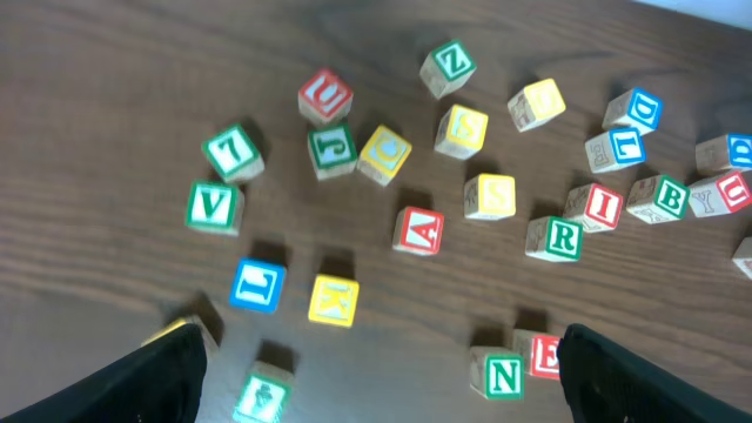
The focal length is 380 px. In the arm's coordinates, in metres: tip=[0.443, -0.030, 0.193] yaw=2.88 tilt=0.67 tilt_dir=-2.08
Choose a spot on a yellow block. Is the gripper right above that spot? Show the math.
Yellow block: at (335, 289)
Where the gripper would land: (328, 306)
Error right in the picture: about 0.004 m
Error up in the picture: about 0.011 m
Picture right, in the arm's axes = (cos(yaw), sin(yaw)) = (cos(2.88), sin(2.88)) = (-0.966, 0.259)
Picture up, in the arm's axes = (-sin(yaw), cos(yaw)) = (-0.259, -0.966)
Move = error right * picture right + error up * picture up = 0.004 * (-0.966, 0.259) + 0.011 * (-0.259, -0.966) = (-0.007, -0.010) m
New position = tip + move = (0.443, -0.030) + (-0.007, -0.010) = (0.436, -0.040) m
Length of the move = sqrt((-0.007)^2 + (-0.010)^2) = 0.012 m
Lined up (within 0.02 m)? 0.012 < 0.02, so yes
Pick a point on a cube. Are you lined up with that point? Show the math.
Cube: at (448, 69)
Where the gripper would land: (328, 306)
Error right in the picture: about 0.088 m
Error up in the picture: about 0.182 m
Picture right, in the arm's axes = (cos(yaw), sin(yaw)) = (cos(2.88), sin(2.88)) = (-0.966, 0.259)
Picture up, in the arm's axes = (-sin(yaw), cos(yaw)) = (-0.259, -0.966)
Move = error right * picture right + error up * picture up = 0.088 * (-0.966, 0.259) + 0.182 * (-0.259, -0.966) = (-0.132, -0.153) m
New position = tip + move = (0.443, -0.030) + (-0.132, -0.153) = (0.311, -0.183) m
Length of the move = sqrt((-0.132)^2 + (-0.153)^2) = 0.202 m
Lined up (within 0.02 m)? 0.202 >= 0.02, so no
